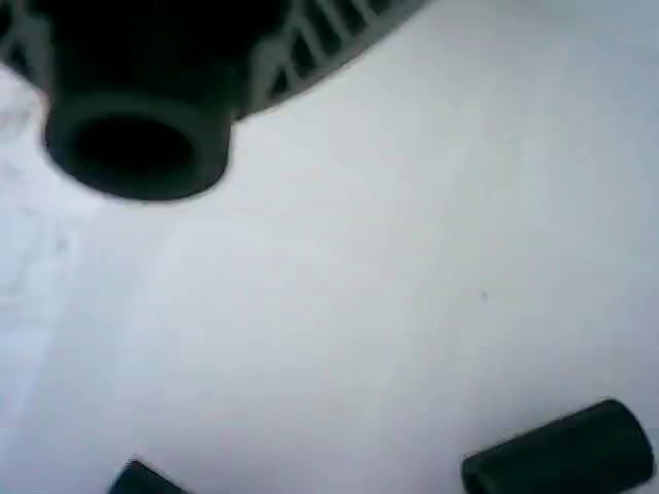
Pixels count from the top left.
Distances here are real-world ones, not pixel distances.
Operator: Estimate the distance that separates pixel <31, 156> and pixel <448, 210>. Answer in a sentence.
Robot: I'd say 20.3 centimeters.
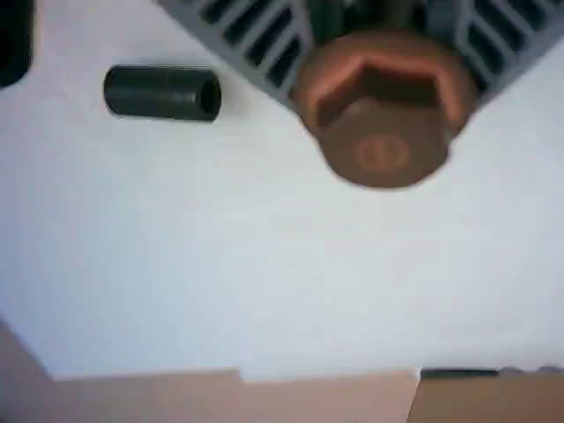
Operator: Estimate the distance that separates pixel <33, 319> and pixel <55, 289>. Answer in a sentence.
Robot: I'd say 1.8 centimeters.
